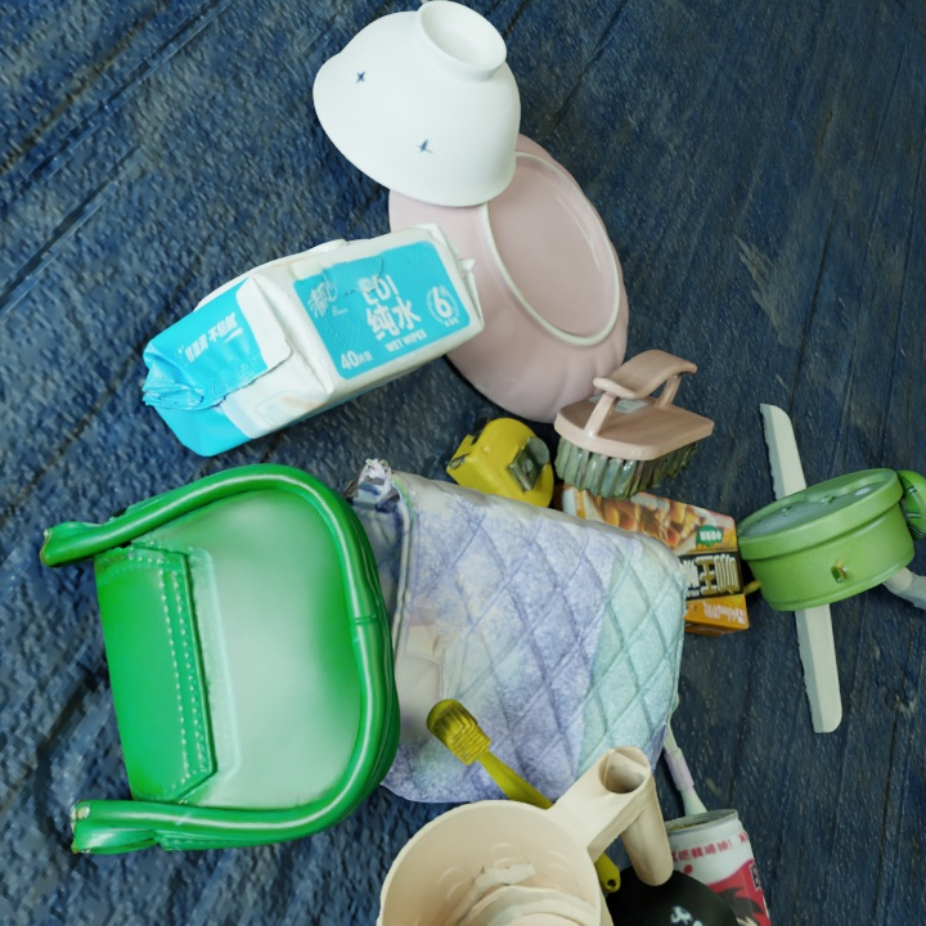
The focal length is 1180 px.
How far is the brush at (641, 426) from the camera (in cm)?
65.8
